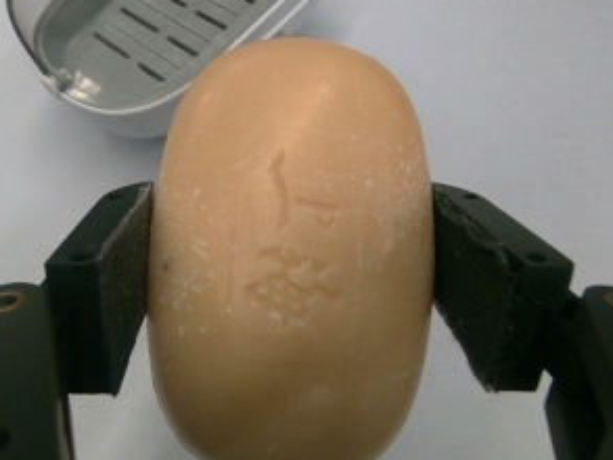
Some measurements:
The point at <329, 435> and the light grey soap dish @ <130, 47>: which is further from the camera? Return JSON.

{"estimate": "light grey soap dish @ <130, 47>"}

Depth reading at the point at <80, 130> in centimetres? Return JSON.

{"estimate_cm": 20.3}

How far does the camera sit from the peach-tan soap bar @ <291, 258> in centimetres? Return JSON.

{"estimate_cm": 8.0}

What distance separates the point at <226, 385> from the light grey soap dish @ <130, 47> in centimetres? Return JSON.

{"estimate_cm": 14.3}

Estimate how far the peach-tan soap bar @ <291, 258> lies from the point at <375, 314> in the physical scene. I need it in centimetres. Return JSON.

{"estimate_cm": 1.9}

Taking depth into account, what's the distance between the point at <480, 310> and the point at <342, 218> in centimetres? Return JSON.

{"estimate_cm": 2.9}

